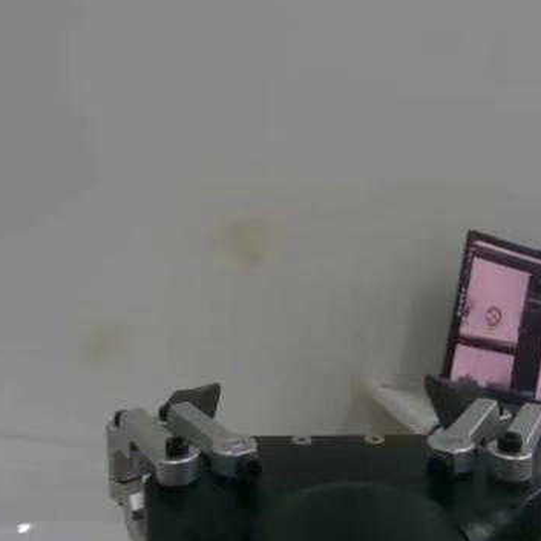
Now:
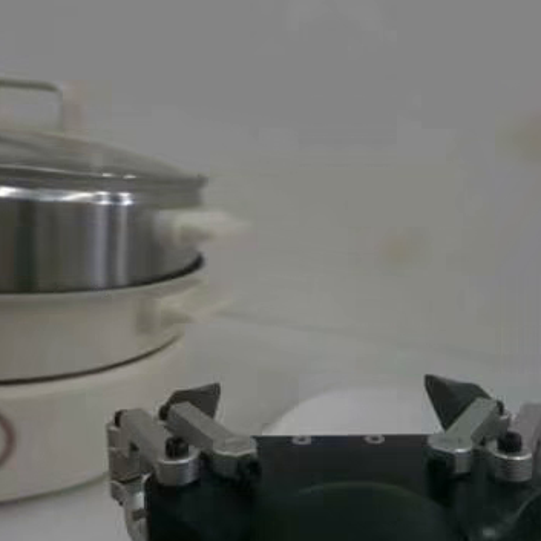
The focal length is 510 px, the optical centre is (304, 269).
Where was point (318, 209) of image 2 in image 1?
[2, 294]
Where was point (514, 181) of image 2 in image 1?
[220, 283]
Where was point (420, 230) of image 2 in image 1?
[122, 326]
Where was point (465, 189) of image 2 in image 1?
[171, 287]
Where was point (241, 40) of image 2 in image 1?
out of view
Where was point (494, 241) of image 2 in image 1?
[198, 341]
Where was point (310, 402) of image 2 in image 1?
out of view
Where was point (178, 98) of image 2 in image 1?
out of view
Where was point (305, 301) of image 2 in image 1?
out of view
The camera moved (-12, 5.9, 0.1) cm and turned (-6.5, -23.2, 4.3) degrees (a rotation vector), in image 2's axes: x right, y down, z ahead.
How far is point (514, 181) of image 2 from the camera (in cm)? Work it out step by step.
Match in image 1: (220, 283)
Lens distortion: small
Without the rotation = (220, 283) rotated by (6.5, 23.2, -4.3) degrees = (429, 222)
Parallax in x = 429 - 514 = -85 px
Pixels from centre = 429 - 304 = 125 px
Depth = (focal length * move right - pixels from centre * move ahead) / parallax = (510 * (-12) - 125 * 0.1) / (-85) = (-6120 - 12.5) / (-85) = -6132.5 / (-85) = 72.1 cm
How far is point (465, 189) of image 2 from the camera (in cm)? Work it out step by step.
Match in image 1: (171, 287)
Lens distortion: small
Without the rotation = (171, 287) rotated by (6.5, 23.2, -4.3) degrees = (380, 231)
Parallax in x = 380 - 465 = -85 px
Pixels from centre = 380 - 304 = 76 px
Depth = (focal length * move right - pixels from centre * move ahead) / parallax = (510 * (-12) - 76 * 0.1) / (-85) = (-6120 - 7.6) / (-85) = -6127.6 / (-85) = 72.1 cm
